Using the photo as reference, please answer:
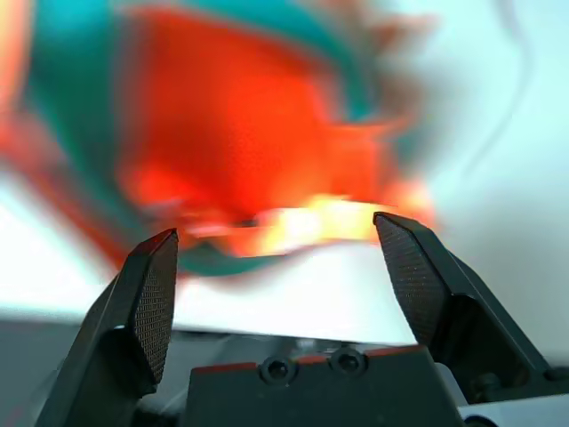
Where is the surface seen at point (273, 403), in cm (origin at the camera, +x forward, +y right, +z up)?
(5.7, -0.1, -3.1)

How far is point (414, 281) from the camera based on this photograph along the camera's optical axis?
10.7cm

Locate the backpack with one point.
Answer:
(241, 133)

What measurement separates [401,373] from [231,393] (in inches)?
1.16

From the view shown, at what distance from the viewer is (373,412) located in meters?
0.055

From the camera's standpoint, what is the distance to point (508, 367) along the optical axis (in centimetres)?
7.3

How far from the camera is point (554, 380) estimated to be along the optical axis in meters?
0.066

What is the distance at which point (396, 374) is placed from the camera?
61 millimetres

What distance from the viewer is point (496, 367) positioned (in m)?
0.077

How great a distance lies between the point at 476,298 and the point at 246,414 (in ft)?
0.196

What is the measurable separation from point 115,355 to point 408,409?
0.064 m

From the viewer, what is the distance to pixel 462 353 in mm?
90

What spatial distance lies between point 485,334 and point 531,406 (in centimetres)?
2.1

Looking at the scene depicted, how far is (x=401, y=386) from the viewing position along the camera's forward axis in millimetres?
59

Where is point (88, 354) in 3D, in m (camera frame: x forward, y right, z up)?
(0.076, -0.042, -0.031)
